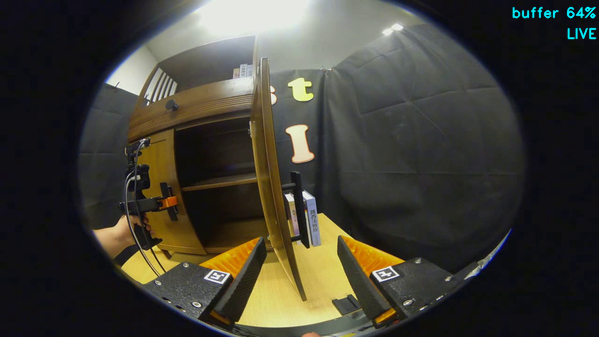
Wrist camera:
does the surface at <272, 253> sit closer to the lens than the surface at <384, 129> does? Yep
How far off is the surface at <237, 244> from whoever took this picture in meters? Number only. 0.486
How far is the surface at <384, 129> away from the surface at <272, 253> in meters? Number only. 0.818
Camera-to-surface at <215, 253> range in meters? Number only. 0.426
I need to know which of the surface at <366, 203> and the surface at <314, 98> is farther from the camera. surface at <314, 98>
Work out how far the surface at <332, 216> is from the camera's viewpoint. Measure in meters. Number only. 1.246
